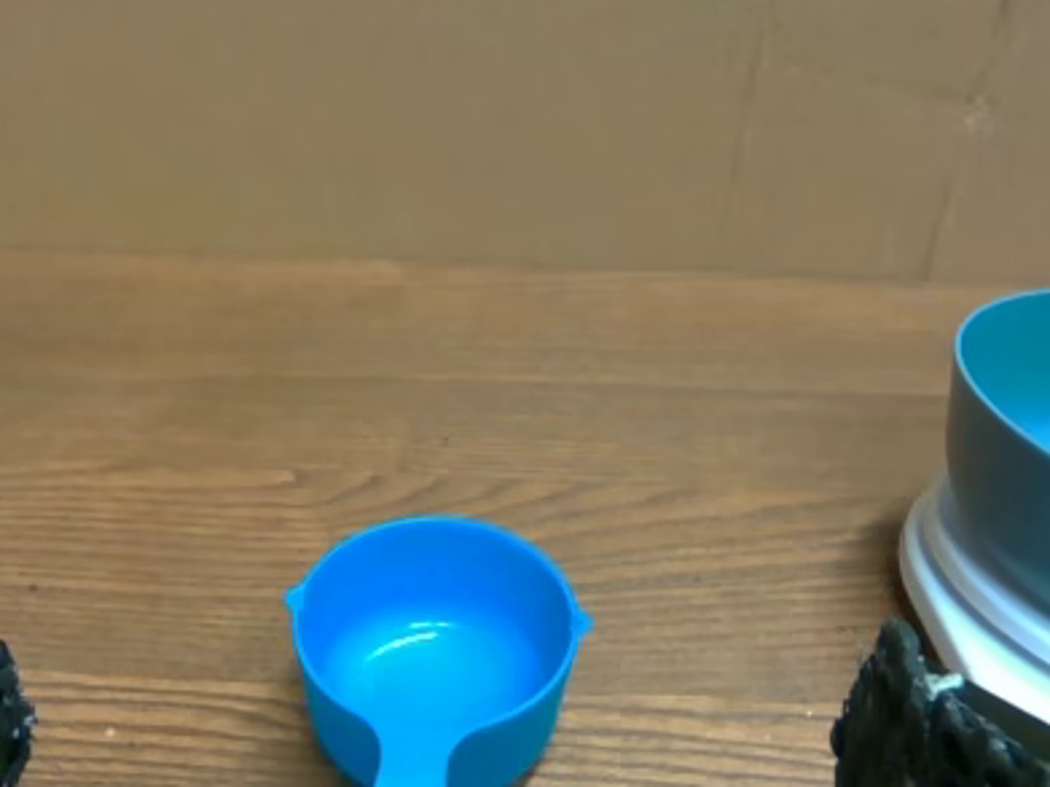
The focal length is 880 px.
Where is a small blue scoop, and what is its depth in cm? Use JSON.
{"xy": [439, 621], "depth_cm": 30.6}
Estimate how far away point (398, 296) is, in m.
0.565
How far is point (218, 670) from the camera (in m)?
0.303
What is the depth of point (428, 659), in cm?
29.6
